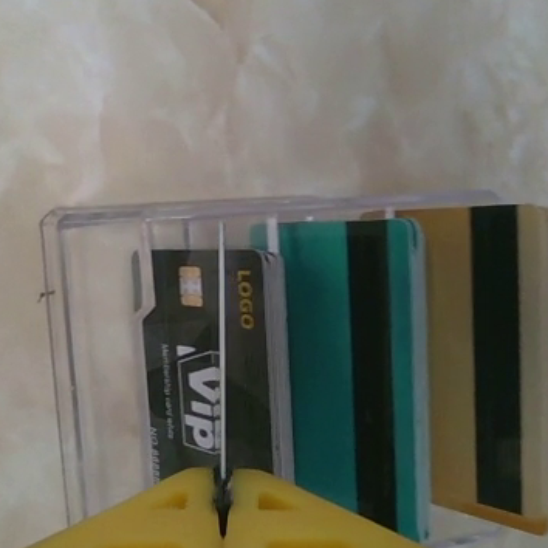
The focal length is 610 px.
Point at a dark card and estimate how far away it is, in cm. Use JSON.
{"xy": [191, 376], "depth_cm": 17.0}
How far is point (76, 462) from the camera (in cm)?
19.0
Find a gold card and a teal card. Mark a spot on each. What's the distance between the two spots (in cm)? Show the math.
Gold card: pixel (493, 361), depth ≈ 16.4 cm
Teal card: pixel (338, 361), depth ≈ 16.3 cm
Offset across the image ≈ 4.2 cm
Depth offset = 16.4 - 16.3 = 0.1 cm
Straight-line distance = sqrt(offset across the image^2 + depth offset^2) = sqrt(4.2^2 + 0.1^2) = 4.2 cm
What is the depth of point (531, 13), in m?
0.258
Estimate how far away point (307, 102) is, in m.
0.216
